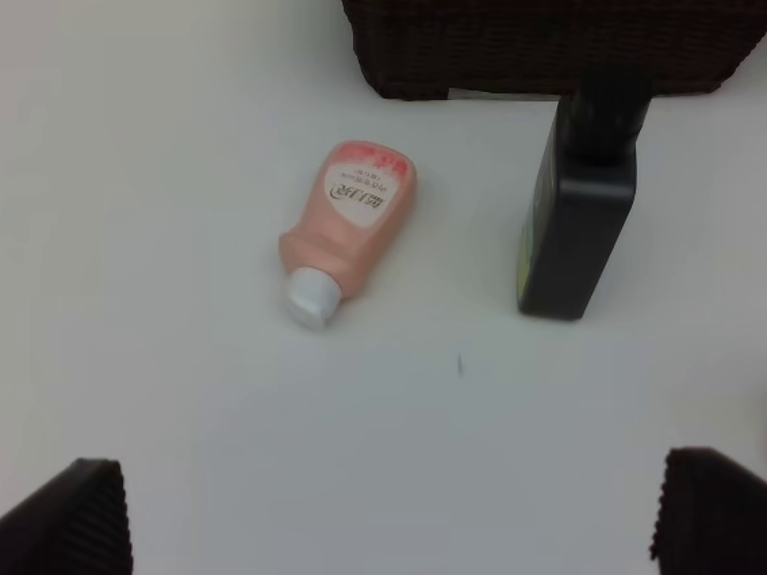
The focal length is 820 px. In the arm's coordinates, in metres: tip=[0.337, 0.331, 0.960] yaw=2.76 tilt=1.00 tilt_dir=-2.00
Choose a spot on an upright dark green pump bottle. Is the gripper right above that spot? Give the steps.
Upright dark green pump bottle: pixel (578, 222)
Spot straight below the gripper: below the image
Offset right in the image ~ 0.101 m
Offset up in the image ~ 0.178 m
Image right, in the arm's axes = (cos(yaw), sin(yaw)) = (cos(2.76), sin(2.76)) = (-0.928, 0.372)
Image up, in the arm's axes = (-sin(yaw), cos(yaw)) = (-0.372, -0.928)
Move = offset right * image right + offset up * image up = 0.101 * (-0.928, 0.372) + 0.178 * (-0.372, -0.928) = (-0.160, -0.128) m
Goal = tip + move = (0.337, 0.331) + (-0.160, -0.128) = (0.177, 0.203) m
Length of the move = sqrt((-0.160)**2 + (-0.128)**2) = 0.205 m
Lined up (within 0.02 m)? 0.205 >= 0.02, so no
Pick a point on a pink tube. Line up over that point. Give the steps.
Pink tube: pixel (349, 227)
Spot straight below the gripper: below the image
Offset right in the image ~ 0.004 m
Offset up in the image ~ 0.218 m
Image right, in the arm's axes = (cos(yaw), sin(yaw)) = (cos(2.76), sin(2.76)) = (-0.928, 0.372)
Image up, in the arm's axes = (-sin(yaw), cos(yaw)) = (-0.372, -0.928)
Move = offset right * image right + offset up * image up = 0.004 * (-0.928, 0.372) + 0.218 * (-0.372, -0.928) = (-0.085, -0.201) m
Goal = tip + move = (0.337, 0.331) + (-0.085, -0.201) = (0.252, 0.130) m
Length of the move = sqrt((-0.085)**2 + (-0.201)**2) = 0.218 m
Lined up before moving (within 0.02 m)? 0.218 >= 0.02, so no
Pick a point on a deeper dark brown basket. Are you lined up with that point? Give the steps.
Deeper dark brown basket: pixel (552, 43)
Spot straight below the gripper: below the image
Offset right in the image ~ 0.121 m
Offset up in the image ~ 0.345 m
Image right, in the arm's axes = (cos(yaw), sin(yaw)) = (cos(2.76), sin(2.76)) = (-0.928, 0.372)
Image up, in the arm's axes = (-sin(yaw), cos(yaw)) = (-0.372, -0.928)
Move = offset right * image right + offset up * image up = 0.121 * (-0.928, 0.372) + 0.345 * (-0.372, -0.928) = (-0.241, -0.275) m
Goal = tip + move = (0.337, 0.331) + (-0.241, -0.275) = (0.096, 0.056) m
Length of the move = sqrt((-0.241)**2 + (-0.275)**2) = 0.366 m
Lined up (within 0.02 m)? 0.366 >= 0.02, so no
